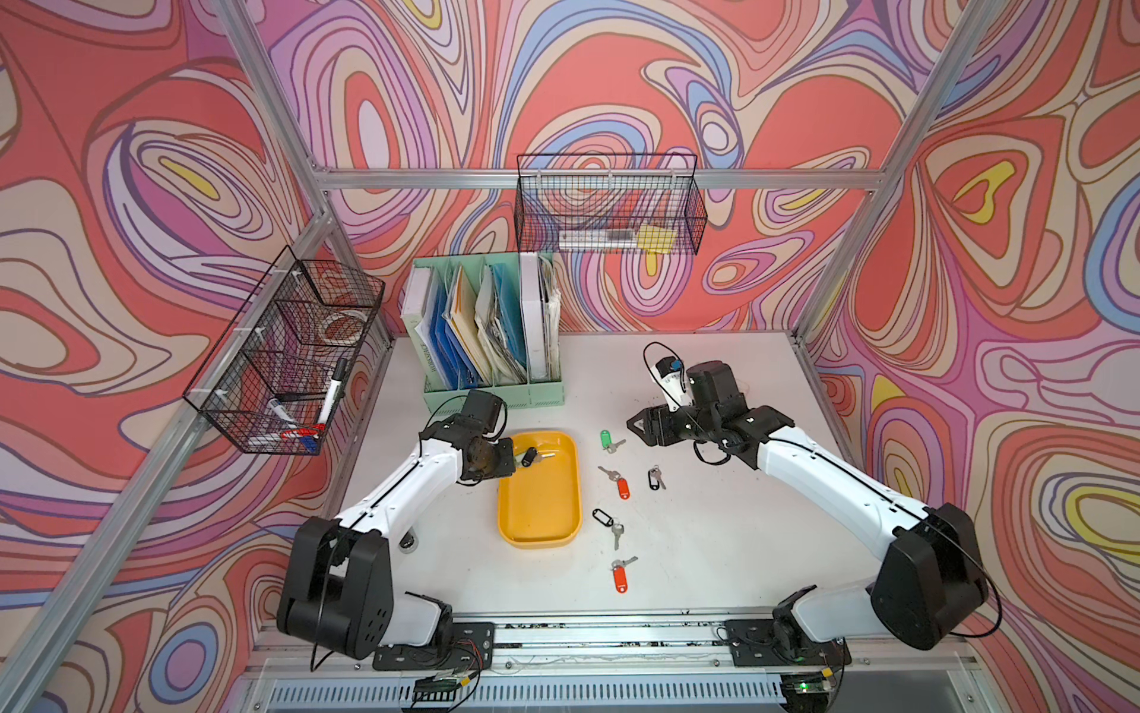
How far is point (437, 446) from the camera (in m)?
0.59
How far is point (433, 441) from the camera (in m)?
0.60
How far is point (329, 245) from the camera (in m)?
1.00
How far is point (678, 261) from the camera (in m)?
1.10
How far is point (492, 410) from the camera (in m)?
0.72
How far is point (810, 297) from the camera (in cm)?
118.8
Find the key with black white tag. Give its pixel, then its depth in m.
(598, 514), 0.903 m
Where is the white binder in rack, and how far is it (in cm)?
(532, 316), 95.4 cm
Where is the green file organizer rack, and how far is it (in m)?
(485, 328), 0.933 m
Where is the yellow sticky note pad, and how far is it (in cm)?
(651, 237), 93.1 cm
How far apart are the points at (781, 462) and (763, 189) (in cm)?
68.0
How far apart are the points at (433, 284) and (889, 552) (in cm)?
91.6
